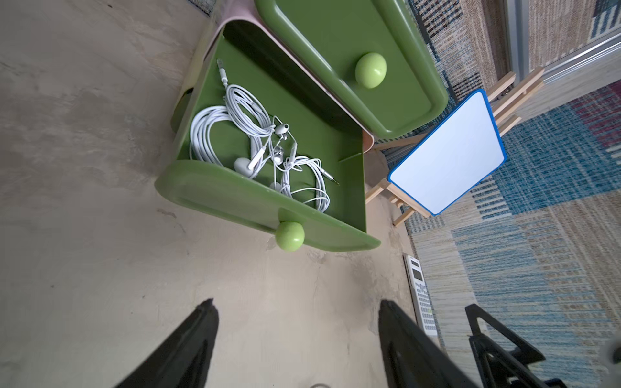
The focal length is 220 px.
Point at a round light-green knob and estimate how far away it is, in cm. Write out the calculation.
Pixel: (372, 63)
Edge pixels: (358, 62), (384, 77)
Apparent size = √((384 - 358)² + (77 - 62)²) = 30 px
Physical size ≈ 2.3 cm
Depth = focal length × physical size / apparent size = 220 × 2.3 / 30 = 16.9 cm
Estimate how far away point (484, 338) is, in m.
0.230
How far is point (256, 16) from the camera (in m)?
0.151
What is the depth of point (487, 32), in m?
0.466
